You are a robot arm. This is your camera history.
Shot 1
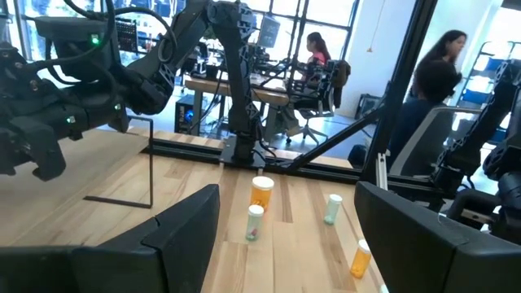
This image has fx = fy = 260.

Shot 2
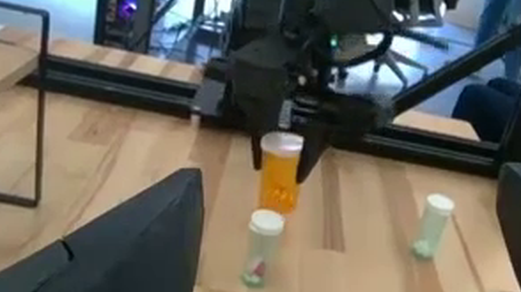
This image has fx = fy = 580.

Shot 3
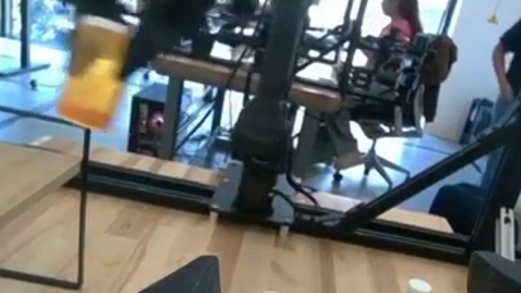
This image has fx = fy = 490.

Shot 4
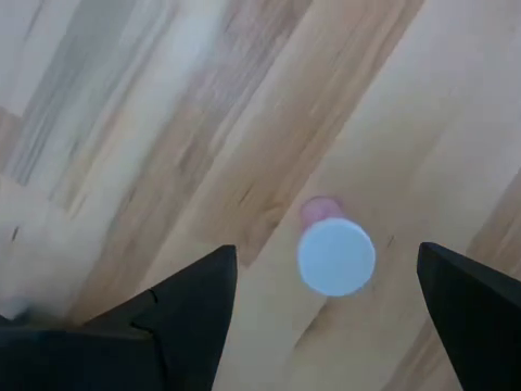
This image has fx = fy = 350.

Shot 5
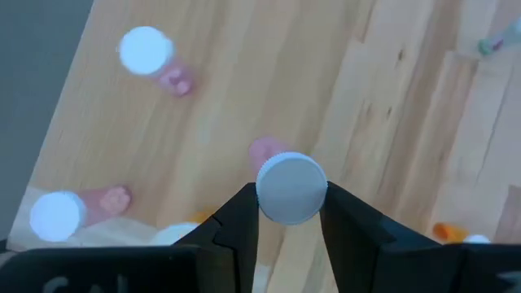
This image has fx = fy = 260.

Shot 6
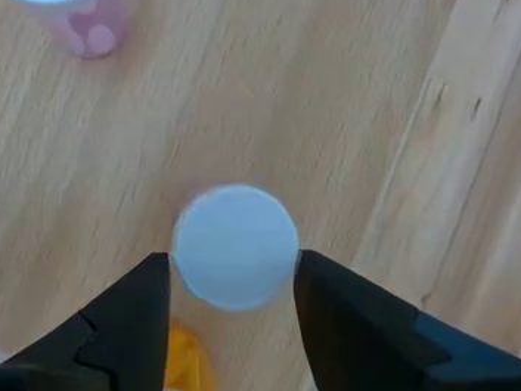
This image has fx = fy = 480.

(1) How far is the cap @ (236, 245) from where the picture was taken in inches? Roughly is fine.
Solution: 4 inches.
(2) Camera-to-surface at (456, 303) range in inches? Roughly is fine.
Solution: 14 inches.
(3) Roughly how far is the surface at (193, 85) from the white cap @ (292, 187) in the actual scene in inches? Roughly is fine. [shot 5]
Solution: 6 inches.
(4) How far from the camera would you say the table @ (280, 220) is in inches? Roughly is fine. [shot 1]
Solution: 22 inches.
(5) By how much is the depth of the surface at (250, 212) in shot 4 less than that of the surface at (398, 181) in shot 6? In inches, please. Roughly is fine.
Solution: 6 inches.
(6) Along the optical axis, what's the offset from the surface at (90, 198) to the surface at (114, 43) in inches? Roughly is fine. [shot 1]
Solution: -7 inches.
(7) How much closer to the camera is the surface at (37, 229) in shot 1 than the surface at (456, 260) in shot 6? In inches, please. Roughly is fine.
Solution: 4 inches.
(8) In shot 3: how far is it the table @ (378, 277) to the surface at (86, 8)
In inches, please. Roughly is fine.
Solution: 19 inches.
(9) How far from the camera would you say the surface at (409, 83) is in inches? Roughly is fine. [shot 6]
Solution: 7 inches.
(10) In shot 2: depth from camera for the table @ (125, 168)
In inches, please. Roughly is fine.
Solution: 24 inches.
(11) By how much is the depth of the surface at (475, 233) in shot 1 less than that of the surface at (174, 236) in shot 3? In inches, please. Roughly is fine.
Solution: 23 inches.
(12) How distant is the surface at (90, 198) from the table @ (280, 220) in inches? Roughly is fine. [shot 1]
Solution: 15 inches.
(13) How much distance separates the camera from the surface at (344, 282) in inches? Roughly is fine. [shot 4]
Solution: 5 inches.
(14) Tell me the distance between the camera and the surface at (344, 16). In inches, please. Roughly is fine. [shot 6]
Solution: 7 inches.
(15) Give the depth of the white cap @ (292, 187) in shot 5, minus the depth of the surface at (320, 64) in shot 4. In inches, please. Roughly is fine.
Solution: -3 inches.
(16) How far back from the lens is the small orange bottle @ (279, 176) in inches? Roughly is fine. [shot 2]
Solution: 21 inches.
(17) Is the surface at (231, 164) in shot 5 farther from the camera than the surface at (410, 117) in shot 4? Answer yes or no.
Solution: Yes.
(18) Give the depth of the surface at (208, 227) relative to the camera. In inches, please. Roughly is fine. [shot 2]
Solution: 22 inches.
